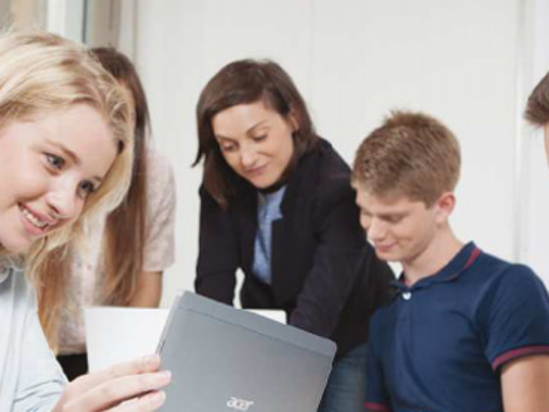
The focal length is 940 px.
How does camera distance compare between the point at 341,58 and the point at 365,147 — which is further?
the point at 341,58

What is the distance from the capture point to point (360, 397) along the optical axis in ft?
7.10

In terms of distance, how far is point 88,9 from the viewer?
3671mm

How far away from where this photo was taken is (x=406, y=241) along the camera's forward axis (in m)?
1.97

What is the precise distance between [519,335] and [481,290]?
135 millimetres

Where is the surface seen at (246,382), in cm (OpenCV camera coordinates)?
(-3, 18, 93)

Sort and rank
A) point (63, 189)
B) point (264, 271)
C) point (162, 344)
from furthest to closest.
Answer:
1. point (264, 271)
2. point (63, 189)
3. point (162, 344)

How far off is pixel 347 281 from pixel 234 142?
405 mm

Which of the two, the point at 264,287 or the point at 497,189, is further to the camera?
the point at 497,189

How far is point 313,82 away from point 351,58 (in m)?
0.17

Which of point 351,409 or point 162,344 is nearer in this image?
point 162,344

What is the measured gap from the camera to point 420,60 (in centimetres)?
346

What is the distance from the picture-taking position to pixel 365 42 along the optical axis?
11.7ft

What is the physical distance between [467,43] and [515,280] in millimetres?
1714

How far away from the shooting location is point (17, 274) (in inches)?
51.2

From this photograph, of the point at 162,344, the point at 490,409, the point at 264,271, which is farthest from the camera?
the point at 264,271

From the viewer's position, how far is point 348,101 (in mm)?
3550

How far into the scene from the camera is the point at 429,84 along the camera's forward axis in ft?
11.3

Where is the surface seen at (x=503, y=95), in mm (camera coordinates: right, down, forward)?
(797, -382, 3296)

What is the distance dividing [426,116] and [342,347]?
1.87 feet

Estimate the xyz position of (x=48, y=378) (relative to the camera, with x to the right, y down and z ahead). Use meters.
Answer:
(-0.31, 0.24, 1.28)

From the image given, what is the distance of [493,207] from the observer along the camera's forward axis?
3.27 meters

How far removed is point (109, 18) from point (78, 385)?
297 cm
